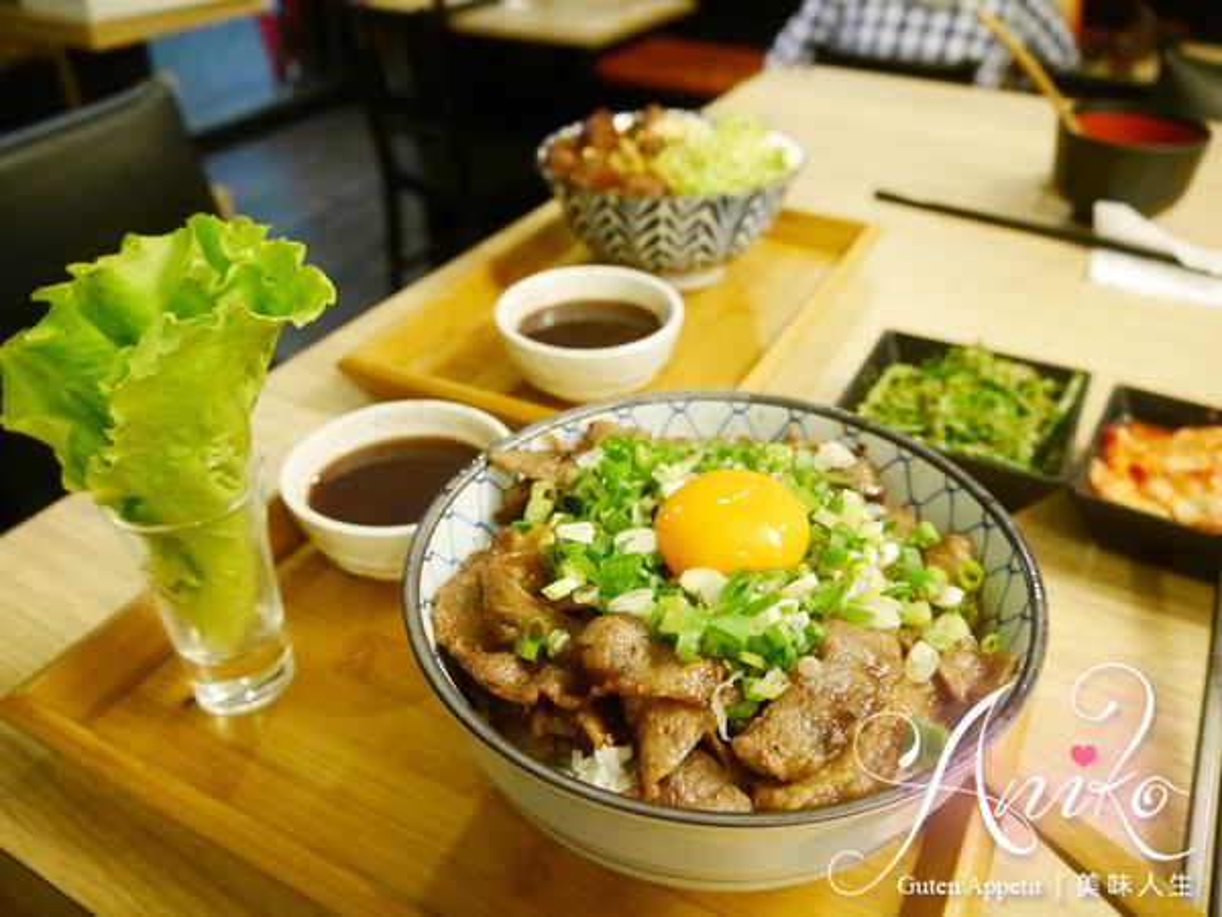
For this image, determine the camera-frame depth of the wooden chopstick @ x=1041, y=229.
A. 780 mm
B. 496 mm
A

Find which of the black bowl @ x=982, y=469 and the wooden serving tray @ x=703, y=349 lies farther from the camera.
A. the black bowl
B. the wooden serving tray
B

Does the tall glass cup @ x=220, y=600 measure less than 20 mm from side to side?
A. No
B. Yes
A

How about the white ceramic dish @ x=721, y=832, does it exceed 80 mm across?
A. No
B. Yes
B

